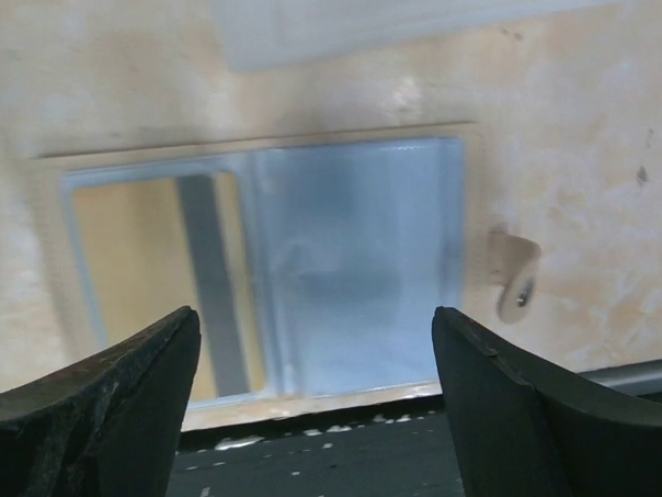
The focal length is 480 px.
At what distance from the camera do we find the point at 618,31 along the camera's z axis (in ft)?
0.55

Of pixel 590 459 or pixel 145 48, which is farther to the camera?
pixel 145 48

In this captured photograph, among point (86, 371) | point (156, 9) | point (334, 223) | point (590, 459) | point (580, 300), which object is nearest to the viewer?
point (590, 459)

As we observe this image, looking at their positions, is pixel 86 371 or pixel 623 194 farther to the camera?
pixel 623 194

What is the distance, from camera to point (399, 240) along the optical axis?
18.1 cm

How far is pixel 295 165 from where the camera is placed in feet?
0.55

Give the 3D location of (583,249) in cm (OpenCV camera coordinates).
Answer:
(10.3, 0.0, 19.2)

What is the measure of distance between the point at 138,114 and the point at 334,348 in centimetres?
11.3

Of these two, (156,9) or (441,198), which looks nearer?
(156,9)

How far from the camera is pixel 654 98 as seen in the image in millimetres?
176

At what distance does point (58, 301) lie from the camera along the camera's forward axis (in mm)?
173

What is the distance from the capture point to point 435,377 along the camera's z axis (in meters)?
0.20

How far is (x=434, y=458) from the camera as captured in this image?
0.21 m

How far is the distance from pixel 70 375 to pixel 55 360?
4.22 inches

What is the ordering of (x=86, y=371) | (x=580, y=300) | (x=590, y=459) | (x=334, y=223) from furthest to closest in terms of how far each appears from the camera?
(x=580, y=300) > (x=334, y=223) > (x=86, y=371) > (x=590, y=459)

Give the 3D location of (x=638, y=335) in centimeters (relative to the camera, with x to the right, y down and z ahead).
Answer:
(13.6, 3.8, 20.7)

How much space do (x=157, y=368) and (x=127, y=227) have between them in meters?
0.08

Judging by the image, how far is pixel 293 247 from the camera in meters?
0.18

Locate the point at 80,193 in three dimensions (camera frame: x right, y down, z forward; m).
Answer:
(-0.086, -0.019, 0.163)

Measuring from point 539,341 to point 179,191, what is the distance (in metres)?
0.16

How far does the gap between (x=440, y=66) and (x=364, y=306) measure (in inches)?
3.65

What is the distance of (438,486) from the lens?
216 millimetres
